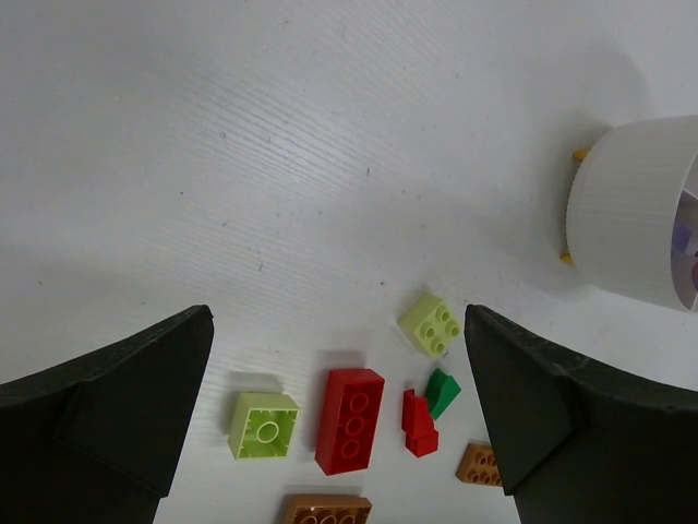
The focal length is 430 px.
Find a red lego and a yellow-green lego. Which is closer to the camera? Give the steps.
Red lego: at (354, 390), depth ~ 26.9 cm
Yellow-green lego: at (265, 417), depth ~ 24.4 cm
Comparison: 24.4 < 26.9
Closer to the camera: yellow-green lego
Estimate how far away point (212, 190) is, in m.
0.222
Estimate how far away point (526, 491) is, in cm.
10.0
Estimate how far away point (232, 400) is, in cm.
25.1
